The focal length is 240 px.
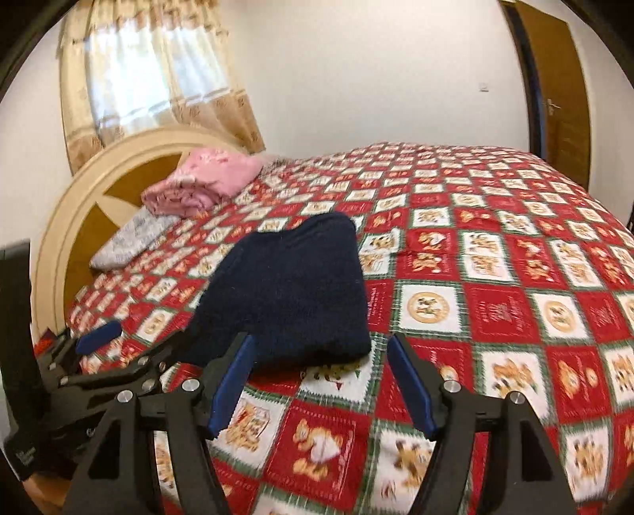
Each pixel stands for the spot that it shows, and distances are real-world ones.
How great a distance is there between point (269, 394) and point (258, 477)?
0.094 meters

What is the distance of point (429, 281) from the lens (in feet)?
1.032

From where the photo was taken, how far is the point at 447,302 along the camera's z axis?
0.277m

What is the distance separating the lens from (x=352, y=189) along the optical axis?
71.1 cm

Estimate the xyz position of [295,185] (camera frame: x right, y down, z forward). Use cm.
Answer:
(-9.1, -33.4, 89.5)

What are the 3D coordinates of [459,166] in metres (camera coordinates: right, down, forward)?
(0.504, -0.383, 0.713)

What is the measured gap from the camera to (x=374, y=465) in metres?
0.150

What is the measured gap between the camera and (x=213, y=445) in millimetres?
190

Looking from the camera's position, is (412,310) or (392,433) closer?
(392,433)

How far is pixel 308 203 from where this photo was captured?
682 mm

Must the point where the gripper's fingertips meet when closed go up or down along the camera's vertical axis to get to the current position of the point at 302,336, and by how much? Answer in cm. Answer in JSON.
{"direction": "down", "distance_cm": 2.9}

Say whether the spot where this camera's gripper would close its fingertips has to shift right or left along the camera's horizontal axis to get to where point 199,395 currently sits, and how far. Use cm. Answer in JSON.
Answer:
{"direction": "left", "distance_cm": 4.5}

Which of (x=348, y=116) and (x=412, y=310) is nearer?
(x=412, y=310)

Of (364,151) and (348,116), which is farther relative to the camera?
(348,116)

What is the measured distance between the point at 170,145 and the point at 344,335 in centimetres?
146.3

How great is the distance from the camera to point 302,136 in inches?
76.08

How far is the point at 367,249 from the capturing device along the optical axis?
42.6cm

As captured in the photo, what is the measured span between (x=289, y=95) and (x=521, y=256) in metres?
2.194

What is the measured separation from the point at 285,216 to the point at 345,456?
57.1 centimetres

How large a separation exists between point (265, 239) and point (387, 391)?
310 mm

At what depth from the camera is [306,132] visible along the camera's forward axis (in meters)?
1.901

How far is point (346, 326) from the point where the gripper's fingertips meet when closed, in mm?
120

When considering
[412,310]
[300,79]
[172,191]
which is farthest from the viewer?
[300,79]

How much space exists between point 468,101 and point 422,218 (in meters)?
1.953

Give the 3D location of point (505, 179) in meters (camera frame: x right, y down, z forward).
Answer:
(0.575, -0.289, 0.550)

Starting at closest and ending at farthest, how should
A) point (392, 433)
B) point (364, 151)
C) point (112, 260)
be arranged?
point (392, 433), point (112, 260), point (364, 151)

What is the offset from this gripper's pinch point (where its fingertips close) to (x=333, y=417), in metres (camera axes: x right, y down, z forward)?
(0.012, 0.097, 0.068)
